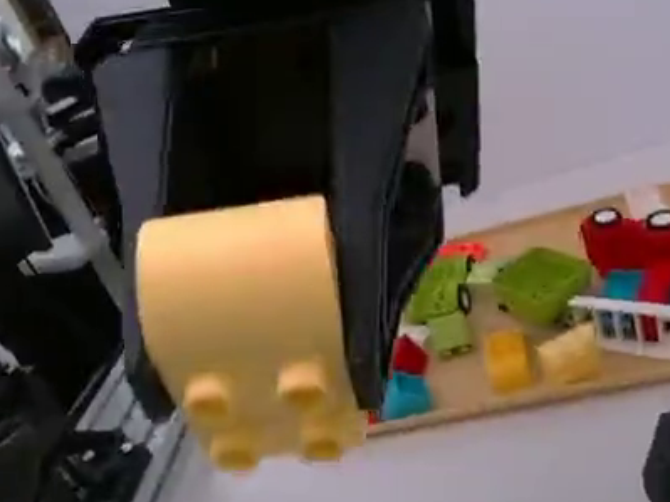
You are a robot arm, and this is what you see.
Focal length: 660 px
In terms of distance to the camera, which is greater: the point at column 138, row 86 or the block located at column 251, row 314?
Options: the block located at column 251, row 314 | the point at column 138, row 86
the point at column 138, row 86
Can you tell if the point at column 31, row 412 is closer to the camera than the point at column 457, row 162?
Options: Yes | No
No
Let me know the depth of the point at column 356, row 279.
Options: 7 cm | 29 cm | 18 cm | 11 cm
11 cm
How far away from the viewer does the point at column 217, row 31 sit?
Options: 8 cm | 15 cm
15 cm
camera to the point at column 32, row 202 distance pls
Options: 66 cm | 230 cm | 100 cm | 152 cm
100 cm
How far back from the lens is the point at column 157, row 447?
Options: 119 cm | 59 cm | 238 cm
59 cm
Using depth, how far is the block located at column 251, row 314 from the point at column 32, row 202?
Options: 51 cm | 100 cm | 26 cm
100 cm
